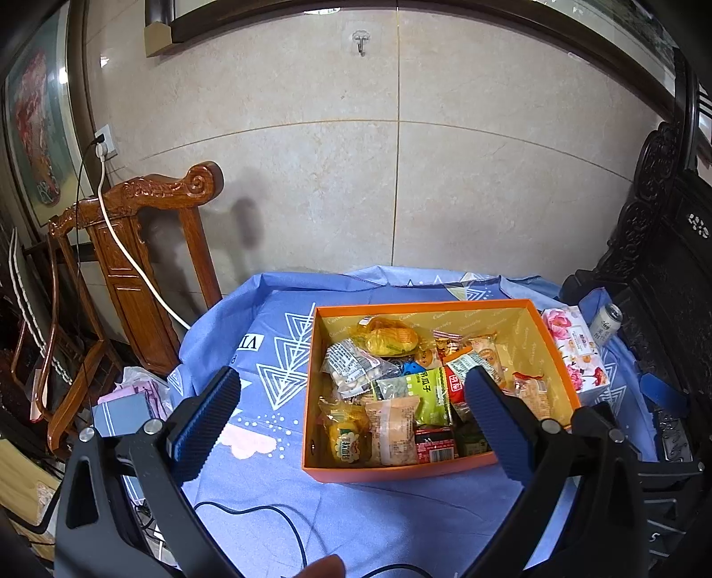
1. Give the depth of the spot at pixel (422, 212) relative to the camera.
47.0 cm
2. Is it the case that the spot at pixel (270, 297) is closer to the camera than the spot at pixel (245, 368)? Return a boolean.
false
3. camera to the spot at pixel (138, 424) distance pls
45.5 cm
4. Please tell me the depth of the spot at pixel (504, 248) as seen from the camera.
49.4 cm
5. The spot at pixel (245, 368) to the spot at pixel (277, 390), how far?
7.5 cm
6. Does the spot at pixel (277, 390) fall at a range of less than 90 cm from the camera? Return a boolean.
true
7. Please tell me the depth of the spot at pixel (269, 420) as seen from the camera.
36.6 cm
